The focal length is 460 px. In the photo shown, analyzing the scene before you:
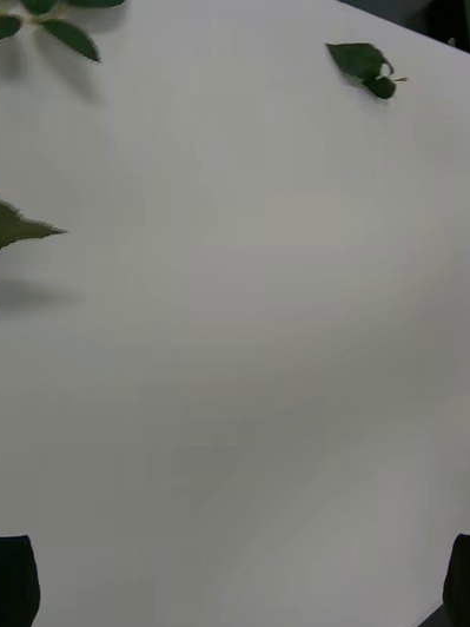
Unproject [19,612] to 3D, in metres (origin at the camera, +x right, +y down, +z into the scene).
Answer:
(-0.044, 0.061, 0.093)

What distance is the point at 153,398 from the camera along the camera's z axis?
0.358 m

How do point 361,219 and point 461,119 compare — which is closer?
point 361,219

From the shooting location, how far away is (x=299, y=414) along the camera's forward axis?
43.7 cm

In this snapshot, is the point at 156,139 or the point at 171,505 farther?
the point at 156,139

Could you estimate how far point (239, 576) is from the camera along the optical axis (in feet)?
1.231

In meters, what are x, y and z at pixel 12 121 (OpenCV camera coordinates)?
(-0.159, -0.137, 0.332)

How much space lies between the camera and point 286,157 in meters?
0.479

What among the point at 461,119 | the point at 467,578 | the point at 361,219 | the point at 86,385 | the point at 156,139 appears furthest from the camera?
the point at 461,119

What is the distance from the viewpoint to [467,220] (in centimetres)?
66.4

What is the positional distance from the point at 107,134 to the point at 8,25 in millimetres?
93

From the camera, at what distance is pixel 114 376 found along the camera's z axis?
0.344m

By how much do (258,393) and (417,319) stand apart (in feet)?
0.849

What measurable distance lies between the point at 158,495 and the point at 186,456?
3.6 cm

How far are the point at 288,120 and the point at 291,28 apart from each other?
117 millimetres

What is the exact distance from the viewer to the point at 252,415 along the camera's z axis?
40.7 centimetres

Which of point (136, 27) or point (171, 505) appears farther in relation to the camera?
point (136, 27)

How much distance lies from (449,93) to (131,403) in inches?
26.14

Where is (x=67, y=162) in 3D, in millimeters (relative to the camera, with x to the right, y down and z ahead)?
(-126, -114, 350)

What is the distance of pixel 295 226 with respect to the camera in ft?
1.542

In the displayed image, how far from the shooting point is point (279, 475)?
1.354ft

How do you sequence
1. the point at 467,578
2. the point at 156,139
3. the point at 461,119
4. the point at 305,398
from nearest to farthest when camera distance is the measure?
the point at 467,578, the point at 156,139, the point at 305,398, the point at 461,119

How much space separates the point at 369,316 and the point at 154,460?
0.288m
